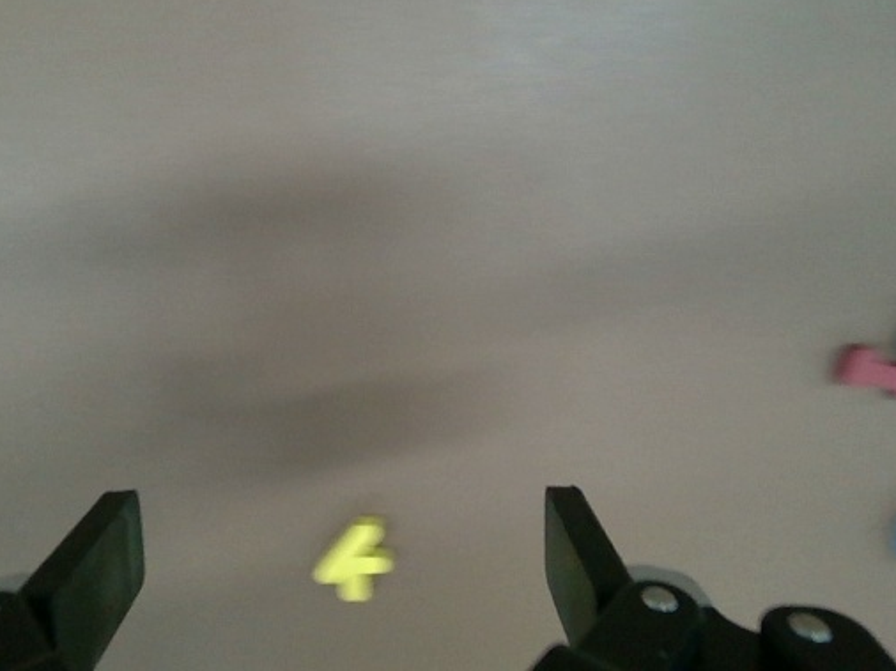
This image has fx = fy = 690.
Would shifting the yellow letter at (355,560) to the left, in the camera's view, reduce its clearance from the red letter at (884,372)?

No

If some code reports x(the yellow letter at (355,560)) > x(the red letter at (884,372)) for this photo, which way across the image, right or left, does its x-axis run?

Left

